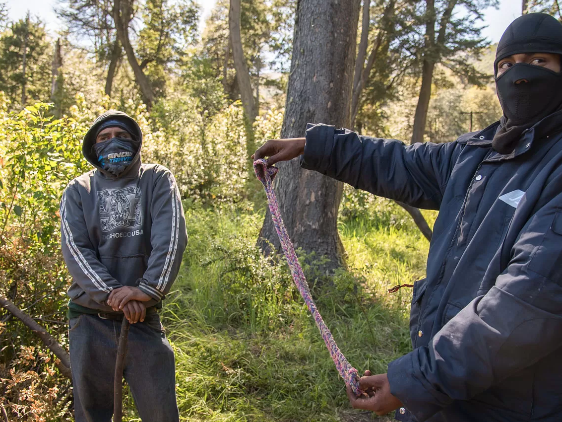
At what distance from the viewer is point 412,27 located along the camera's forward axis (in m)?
18.8

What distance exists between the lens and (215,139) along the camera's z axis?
11.1 metres

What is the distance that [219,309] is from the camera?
529 cm

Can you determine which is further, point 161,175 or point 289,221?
point 289,221

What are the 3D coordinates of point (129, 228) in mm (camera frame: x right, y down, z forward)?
(-966, 109, 3183)

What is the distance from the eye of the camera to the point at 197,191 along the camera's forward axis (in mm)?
9931

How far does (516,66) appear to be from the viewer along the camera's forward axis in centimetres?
196

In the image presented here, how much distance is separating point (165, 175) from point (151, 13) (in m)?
26.1

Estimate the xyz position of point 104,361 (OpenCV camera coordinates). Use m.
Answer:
(-1.09, 0.93, 3.08)

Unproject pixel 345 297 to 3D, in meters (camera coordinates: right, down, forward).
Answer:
(0.71, 0.94, 5.45)

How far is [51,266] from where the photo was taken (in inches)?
163

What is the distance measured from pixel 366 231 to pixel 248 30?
20.8 meters

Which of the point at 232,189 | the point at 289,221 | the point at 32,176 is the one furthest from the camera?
the point at 232,189

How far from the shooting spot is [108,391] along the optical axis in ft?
10.4

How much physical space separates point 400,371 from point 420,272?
5.75 m

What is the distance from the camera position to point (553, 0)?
50.4ft

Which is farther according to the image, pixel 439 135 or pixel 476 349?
pixel 439 135

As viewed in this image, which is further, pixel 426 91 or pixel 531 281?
pixel 426 91

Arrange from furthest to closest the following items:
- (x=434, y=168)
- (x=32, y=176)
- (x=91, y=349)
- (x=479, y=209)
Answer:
(x=32, y=176) → (x=91, y=349) → (x=434, y=168) → (x=479, y=209)

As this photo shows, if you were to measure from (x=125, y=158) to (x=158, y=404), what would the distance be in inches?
61.9

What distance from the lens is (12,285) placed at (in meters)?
4.06

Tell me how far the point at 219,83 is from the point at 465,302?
76.4 ft

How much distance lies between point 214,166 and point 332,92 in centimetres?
485
